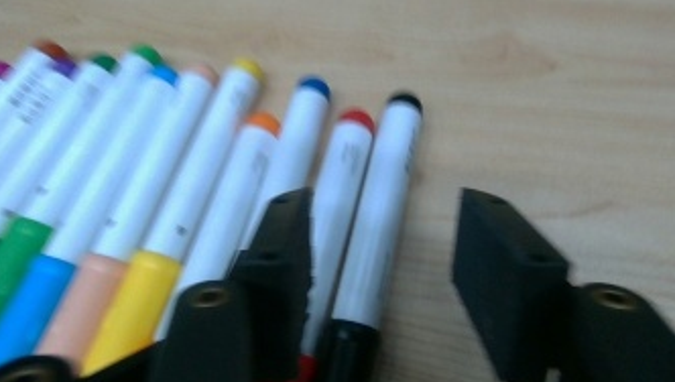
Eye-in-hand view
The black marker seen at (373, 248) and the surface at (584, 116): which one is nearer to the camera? The black marker seen at (373, 248)
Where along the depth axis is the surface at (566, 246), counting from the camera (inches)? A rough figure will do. 6 in
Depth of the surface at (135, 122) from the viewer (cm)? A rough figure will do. 17 cm
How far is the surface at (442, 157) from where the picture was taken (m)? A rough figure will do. 0.17 m
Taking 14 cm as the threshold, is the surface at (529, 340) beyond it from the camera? No
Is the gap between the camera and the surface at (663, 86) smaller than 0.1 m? No
